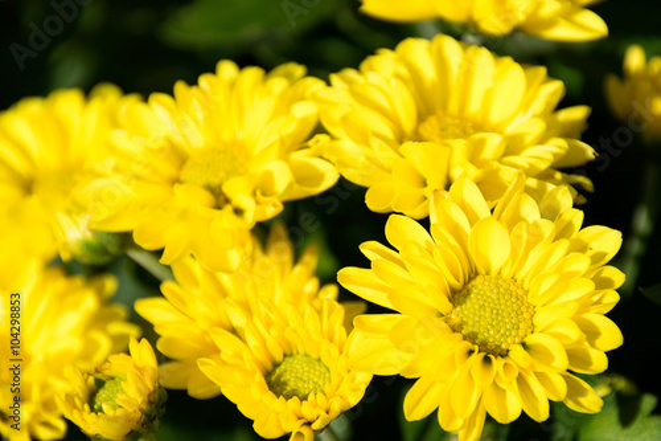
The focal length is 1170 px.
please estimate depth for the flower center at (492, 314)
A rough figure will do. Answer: around 8 in
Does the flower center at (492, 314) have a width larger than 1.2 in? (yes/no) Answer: no
